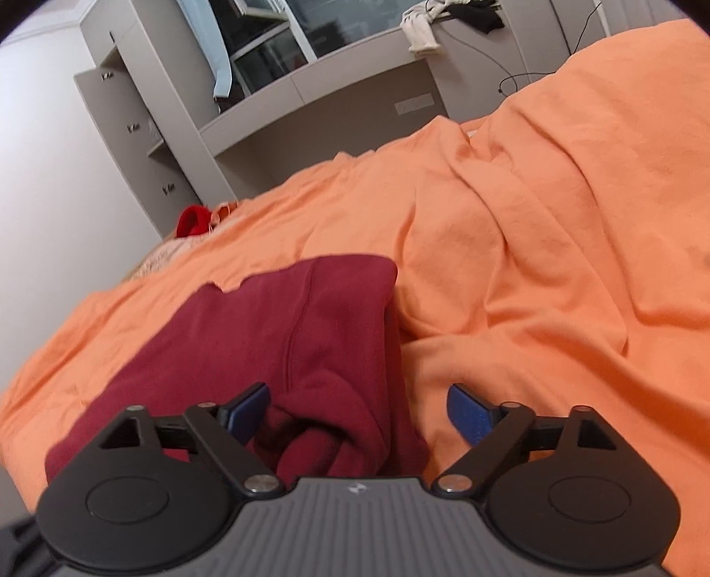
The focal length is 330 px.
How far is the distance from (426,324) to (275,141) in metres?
2.291

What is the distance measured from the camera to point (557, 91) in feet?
0.877

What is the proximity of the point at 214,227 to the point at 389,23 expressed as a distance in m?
1.851

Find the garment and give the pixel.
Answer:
[319, 440]

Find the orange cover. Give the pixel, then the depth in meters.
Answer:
[532,231], 0.209 meters

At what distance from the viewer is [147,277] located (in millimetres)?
658

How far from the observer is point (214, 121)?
62.72 inches

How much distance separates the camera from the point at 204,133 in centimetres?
164.5

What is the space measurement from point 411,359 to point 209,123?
203.0 cm

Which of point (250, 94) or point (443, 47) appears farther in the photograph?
point (250, 94)

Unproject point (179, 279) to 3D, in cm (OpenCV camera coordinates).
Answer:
(-33.9, -5.5, 56.0)

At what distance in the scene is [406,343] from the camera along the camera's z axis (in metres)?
0.215

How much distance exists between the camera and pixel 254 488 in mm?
54

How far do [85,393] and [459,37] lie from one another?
5.832 ft

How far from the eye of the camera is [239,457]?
0.207ft

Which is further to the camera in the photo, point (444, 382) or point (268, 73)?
point (268, 73)

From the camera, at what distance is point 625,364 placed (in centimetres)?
11.5

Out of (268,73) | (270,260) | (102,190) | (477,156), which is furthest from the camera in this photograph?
(268,73)

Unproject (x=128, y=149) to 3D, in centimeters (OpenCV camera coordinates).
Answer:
(-156.4, -107.3, 165.3)
